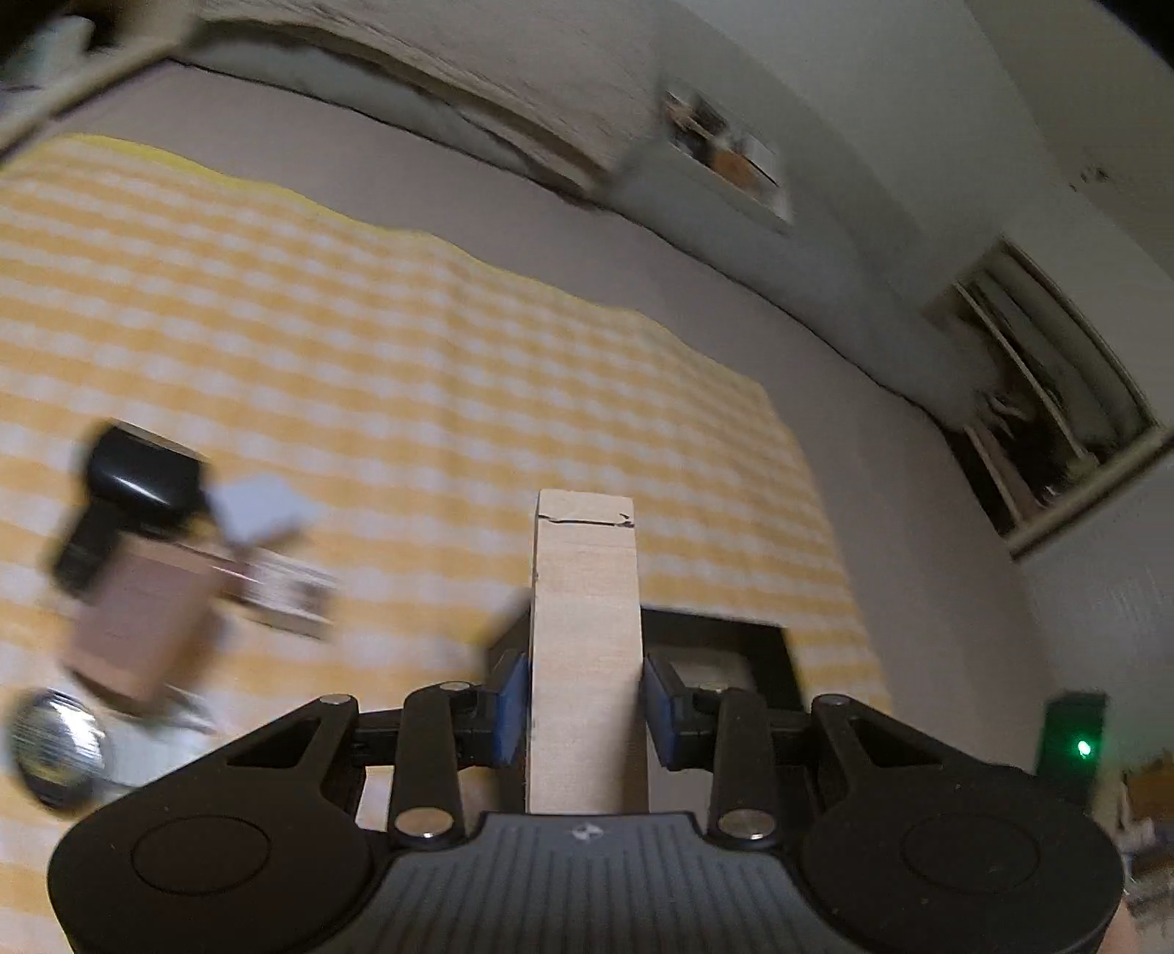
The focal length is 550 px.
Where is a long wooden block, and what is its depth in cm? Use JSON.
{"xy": [585, 756], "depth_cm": 12.5}
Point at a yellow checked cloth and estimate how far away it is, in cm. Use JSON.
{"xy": [417, 385], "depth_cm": 38.2}
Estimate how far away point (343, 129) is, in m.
0.52
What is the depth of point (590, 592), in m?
0.15
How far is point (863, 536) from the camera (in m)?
0.69
